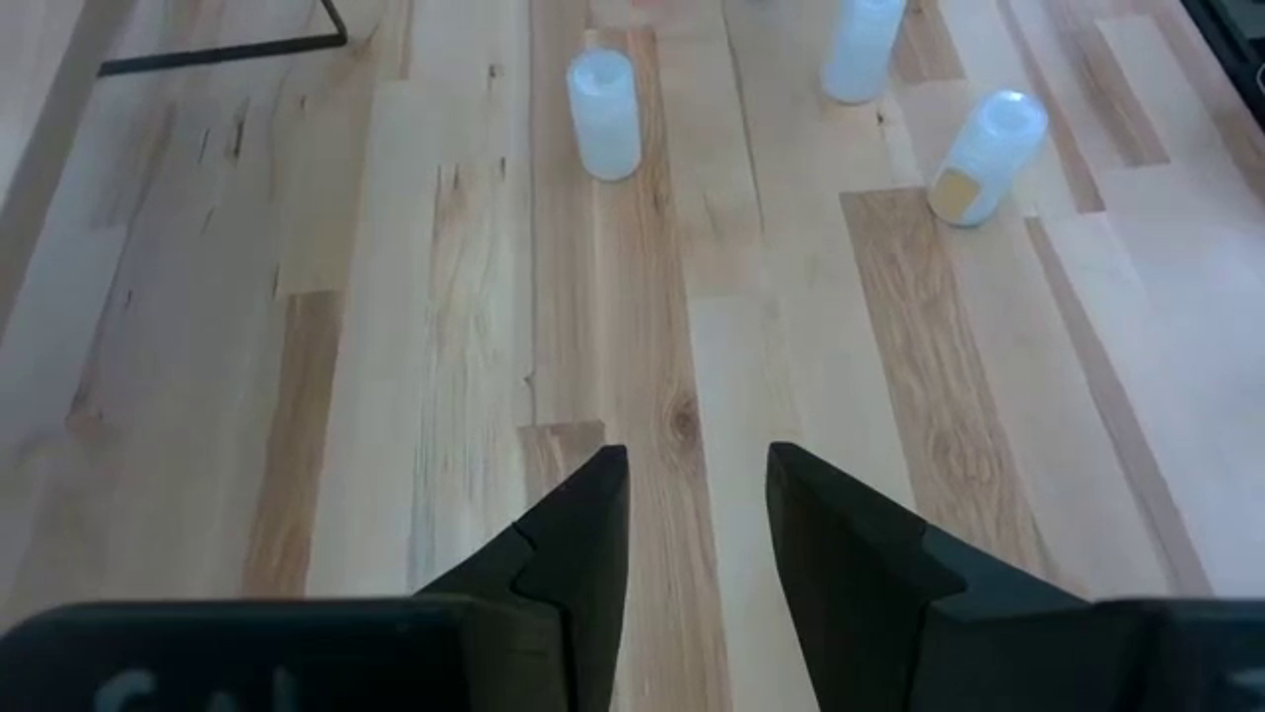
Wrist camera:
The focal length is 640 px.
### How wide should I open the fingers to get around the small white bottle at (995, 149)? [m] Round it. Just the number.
0.03

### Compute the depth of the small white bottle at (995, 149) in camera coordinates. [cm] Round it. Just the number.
28

